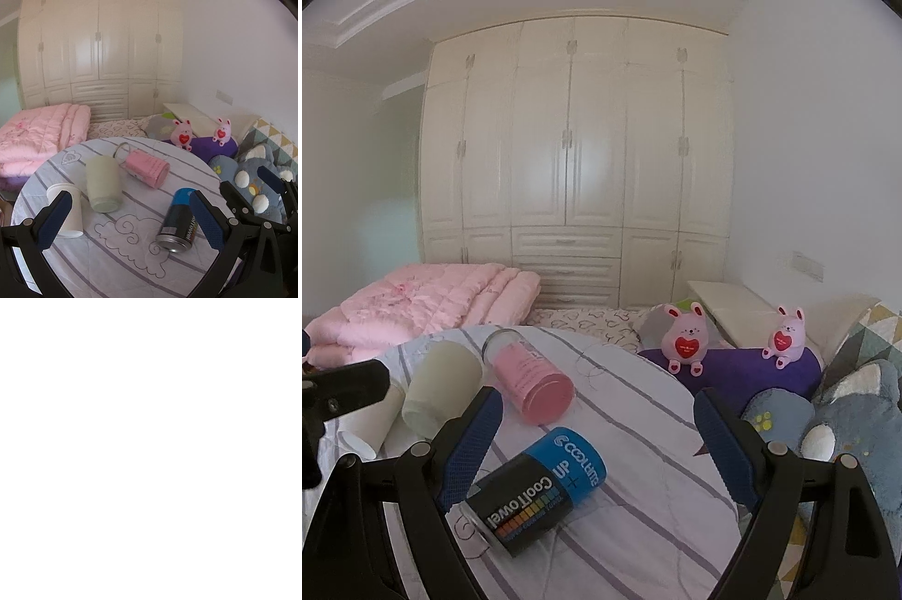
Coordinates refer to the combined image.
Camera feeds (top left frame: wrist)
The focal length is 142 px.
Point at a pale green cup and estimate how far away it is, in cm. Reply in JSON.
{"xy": [103, 183], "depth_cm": 25.9}
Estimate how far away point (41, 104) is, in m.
1.685
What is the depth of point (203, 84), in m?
1.359
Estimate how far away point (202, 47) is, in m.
1.168
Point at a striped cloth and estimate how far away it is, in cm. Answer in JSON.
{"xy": [110, 259], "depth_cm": 18.7}
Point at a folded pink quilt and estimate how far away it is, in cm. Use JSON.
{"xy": [29, 142], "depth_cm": 76.0}
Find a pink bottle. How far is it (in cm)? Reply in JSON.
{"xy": [144, 168], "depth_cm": 30.6}
